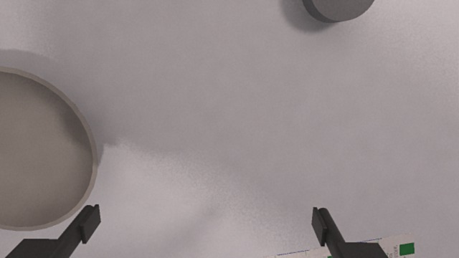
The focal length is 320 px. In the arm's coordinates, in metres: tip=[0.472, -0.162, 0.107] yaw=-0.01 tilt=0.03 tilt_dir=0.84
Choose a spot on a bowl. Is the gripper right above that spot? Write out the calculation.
Bowl: at (41, 153)
Going straight down, the gripper lands at: (211, 161)
Offset right in the picture ~ -0.113 m
Offset up in the picture ~ 0.006 m
Picture right, in the arm's axes = (cos(yaw), sin(yaw)) = (cos(-0.01), sin(-0.01)) = (1.000, -0.010)
Picture up, in the arm's axes = (-sin(yaw), cos(yaw)) = (0.010, 1.000)
Move = offset right * picture right + offset up * picture up = -0.113 * (1.000, -0.010) + 0.006 * (0.010, 1.000) = (-0.113, 0.007) m
New position = tip + move = (0.472, -0.162) + (-0.113, 0.007) = (0.359, -0.155) m
Distance to move = sqrt((-0.113)**2 + 0.007**2) = 0.113 m
Lined up (within 0.02 m)? 0.113 >= 0.02, so no
